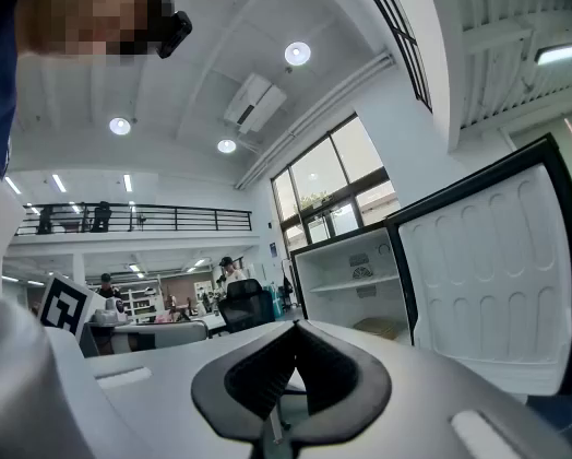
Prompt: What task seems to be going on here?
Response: Someone seems to be using a gripper near a small fridge-like cabinet, perhaps to put something in or take something out.

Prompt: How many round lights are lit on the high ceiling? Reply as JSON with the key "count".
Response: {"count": 3}

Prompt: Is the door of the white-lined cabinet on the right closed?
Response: No, it's open.

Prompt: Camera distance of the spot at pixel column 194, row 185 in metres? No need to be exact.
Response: 4.7 meters

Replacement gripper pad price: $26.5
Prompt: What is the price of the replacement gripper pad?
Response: $26.5

